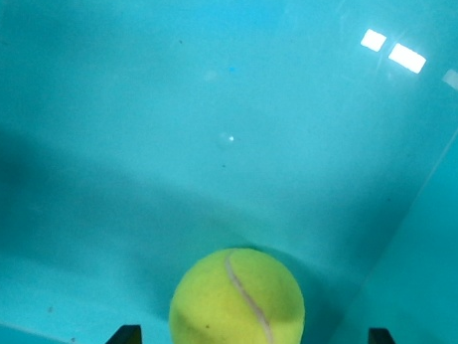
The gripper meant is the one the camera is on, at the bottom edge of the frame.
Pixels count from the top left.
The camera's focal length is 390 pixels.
Q: The gripper must shift which way to line up with the blue bin at column 379, row 122, left or right? Use a full sentence.
A: To reach the blue bin at column 379, row 122, the hand has to go right.
Q: the yellow-green tennis ball at column 237, row 311 relative to the jaws, all three axes please
[meters] Round it. Use a full sentence.
A: Getting the fingertips onto the yellow-green tennis ball at column 237, row 311 requires moving 0.01 metres left, 0.01 metres up and 0.00 metres forward.
Q: What forward advance puts the fingertips level with the blue bin at column 379, row 122, in meters? Round it. Use a full sentence.
A: Projected onto the approach axis, the distance from the fingertips to the blue bin at column 379, row 122 comes to 0.04 metres.
